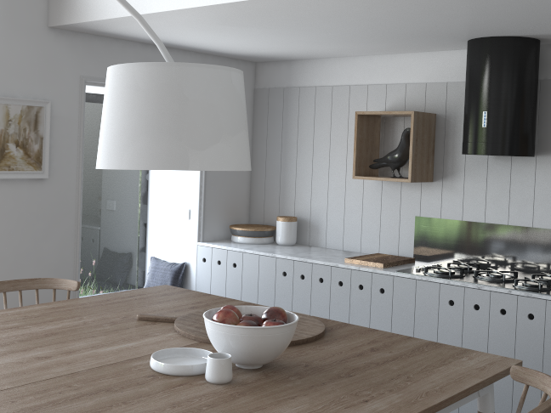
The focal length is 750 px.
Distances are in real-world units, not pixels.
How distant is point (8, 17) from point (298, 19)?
1.70 metres

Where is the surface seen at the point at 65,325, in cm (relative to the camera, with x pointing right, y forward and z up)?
(-82, 294, -46)

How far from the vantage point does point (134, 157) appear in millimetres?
1988

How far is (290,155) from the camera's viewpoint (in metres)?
5.75

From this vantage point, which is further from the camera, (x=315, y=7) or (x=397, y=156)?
(x=397, y=156)

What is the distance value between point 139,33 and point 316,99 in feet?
4.98

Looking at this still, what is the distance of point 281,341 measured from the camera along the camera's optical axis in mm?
2389

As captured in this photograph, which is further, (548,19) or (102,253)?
(102,253)

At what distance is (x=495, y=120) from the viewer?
427 centimetres

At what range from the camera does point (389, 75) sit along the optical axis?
518cm

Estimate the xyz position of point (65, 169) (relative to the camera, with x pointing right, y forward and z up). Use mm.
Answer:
(-1307, 4670, 231)

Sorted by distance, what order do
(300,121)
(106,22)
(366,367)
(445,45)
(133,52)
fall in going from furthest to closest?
(300,121) > (133,52) > (445,45) > (106,22) > (366,367)

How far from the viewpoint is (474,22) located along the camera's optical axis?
3.83 meters

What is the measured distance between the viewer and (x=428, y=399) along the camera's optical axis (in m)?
2.22

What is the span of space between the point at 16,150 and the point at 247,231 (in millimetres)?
1860

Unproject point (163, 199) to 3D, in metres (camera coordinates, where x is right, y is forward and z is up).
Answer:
(-0.87, 5.85, 0.06)

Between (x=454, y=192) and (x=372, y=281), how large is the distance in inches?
32.7

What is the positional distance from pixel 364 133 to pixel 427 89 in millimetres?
507

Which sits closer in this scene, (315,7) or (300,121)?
(315,7)

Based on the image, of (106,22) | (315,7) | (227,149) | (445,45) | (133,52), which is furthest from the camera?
(133,52)

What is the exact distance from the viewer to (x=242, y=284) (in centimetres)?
533

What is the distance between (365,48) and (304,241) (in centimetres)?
155

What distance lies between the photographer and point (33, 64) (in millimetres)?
4433
